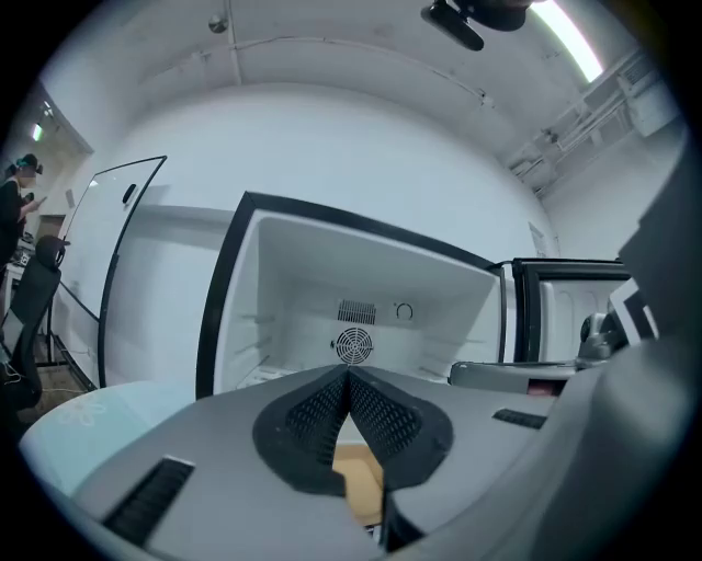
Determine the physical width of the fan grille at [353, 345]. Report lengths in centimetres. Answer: 8.2
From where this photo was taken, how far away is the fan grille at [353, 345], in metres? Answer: 0.349
